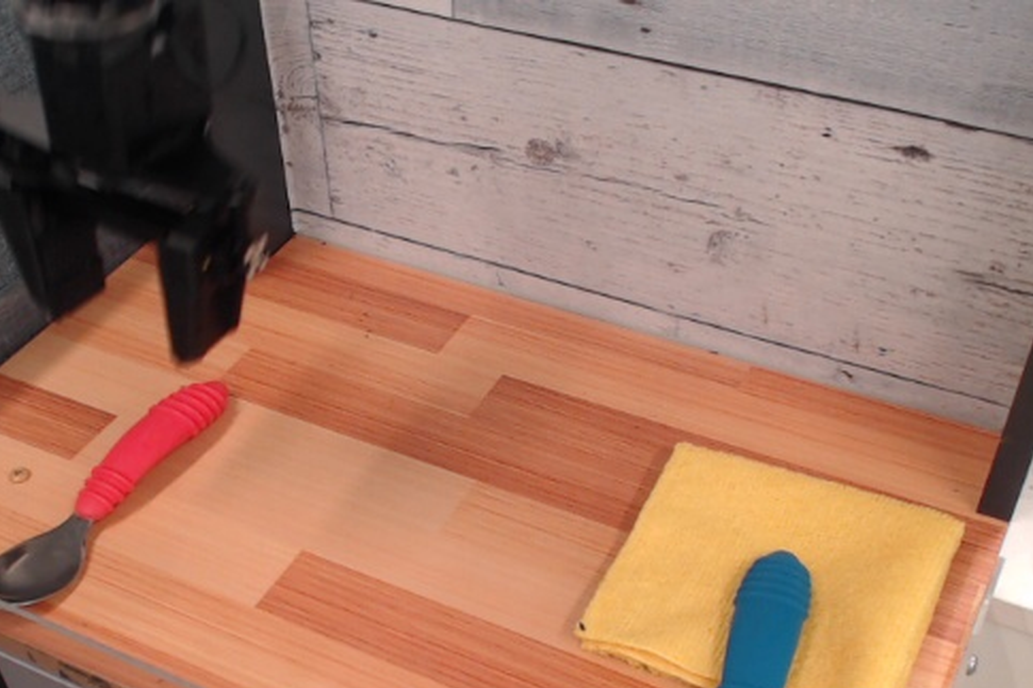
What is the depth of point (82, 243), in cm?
43.7
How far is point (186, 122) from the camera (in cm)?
39.8
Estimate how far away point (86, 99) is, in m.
0.367
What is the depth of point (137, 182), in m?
0.381
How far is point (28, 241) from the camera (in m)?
0.415
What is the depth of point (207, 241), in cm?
38.6
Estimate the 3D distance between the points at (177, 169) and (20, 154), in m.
0.059
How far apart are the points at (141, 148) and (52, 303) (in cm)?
7.7
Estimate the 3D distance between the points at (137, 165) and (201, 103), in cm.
3.3
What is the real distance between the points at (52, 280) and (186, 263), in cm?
7.0
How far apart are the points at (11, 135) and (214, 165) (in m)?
0.065
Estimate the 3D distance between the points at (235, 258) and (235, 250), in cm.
0.3
